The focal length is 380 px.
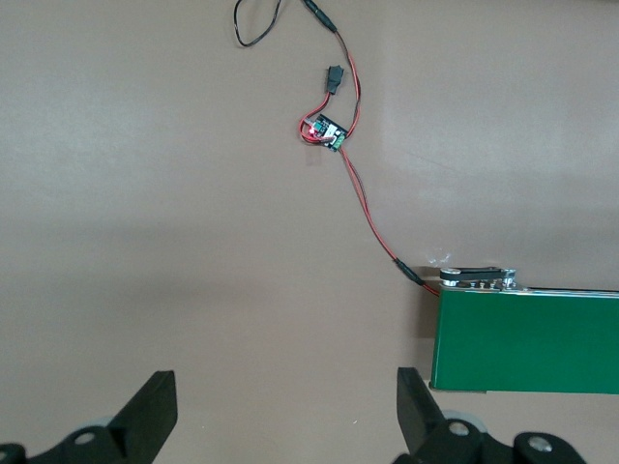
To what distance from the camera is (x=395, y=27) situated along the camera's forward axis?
53.2cm

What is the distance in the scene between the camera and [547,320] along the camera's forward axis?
53.2cm

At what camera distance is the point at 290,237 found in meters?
0.57

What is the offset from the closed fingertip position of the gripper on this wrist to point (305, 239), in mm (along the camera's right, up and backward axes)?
(-1, 58, -408)

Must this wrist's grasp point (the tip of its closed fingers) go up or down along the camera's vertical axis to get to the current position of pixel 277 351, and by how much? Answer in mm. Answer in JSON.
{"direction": "down", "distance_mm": 121}

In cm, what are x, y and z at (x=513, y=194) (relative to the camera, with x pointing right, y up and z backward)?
(30.9, 6.4, -57.3)

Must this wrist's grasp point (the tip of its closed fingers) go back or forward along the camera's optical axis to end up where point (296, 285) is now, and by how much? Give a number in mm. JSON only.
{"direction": "forward", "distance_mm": 418}

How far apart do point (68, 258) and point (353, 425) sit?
1.720 feet

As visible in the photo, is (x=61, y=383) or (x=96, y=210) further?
(x=61, y=383)

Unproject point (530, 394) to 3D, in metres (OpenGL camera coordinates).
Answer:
(0.366, -0.267, -0.624)

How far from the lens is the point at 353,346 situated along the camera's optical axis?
0.60 m

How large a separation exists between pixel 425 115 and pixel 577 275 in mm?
358

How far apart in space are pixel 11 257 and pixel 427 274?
63.4 centimetres

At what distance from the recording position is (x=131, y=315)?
0.58 m

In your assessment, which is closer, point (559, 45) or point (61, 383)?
point (559, 45)

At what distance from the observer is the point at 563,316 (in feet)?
1.75

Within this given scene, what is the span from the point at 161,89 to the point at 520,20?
0.53m

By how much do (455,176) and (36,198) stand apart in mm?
625

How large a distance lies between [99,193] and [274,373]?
0.38 metres

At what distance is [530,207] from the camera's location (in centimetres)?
57.7

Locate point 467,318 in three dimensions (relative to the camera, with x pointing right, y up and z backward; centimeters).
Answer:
(22.0, -11.7, -52.9)

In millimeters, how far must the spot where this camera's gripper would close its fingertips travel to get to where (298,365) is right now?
462

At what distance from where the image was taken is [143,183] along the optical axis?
55.1 centimetres

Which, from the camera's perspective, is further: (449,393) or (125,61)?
(449,393)

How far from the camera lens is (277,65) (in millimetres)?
534
